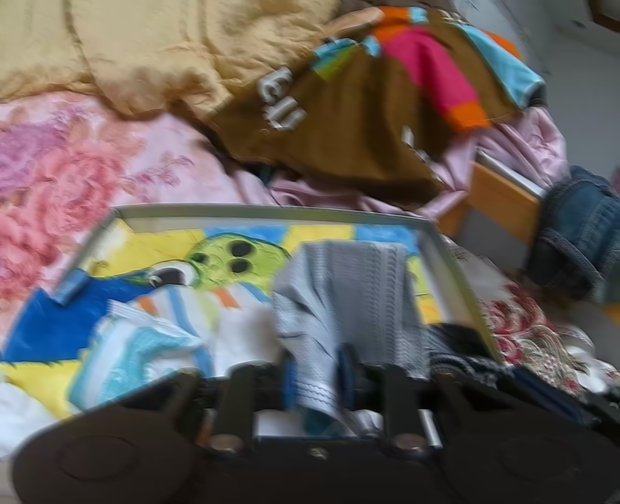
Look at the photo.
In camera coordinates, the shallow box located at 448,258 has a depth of two hundred eighty-three millimetres.
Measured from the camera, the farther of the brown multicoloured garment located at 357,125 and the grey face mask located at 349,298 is the brown multicoloured garment.
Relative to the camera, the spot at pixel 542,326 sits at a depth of two hundred eighteen millimetres.
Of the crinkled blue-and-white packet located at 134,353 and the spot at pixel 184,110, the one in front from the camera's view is the crinkled blue-and-white packet located at 134,353.
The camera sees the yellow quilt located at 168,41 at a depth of four hundred forty-eight millimetres.
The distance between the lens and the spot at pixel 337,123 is three hundred fifty millimetres.
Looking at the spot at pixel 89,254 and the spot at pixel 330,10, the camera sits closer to the spot at pixel 89,254.
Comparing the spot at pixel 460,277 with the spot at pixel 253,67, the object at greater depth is the spot at pixel 253,67.
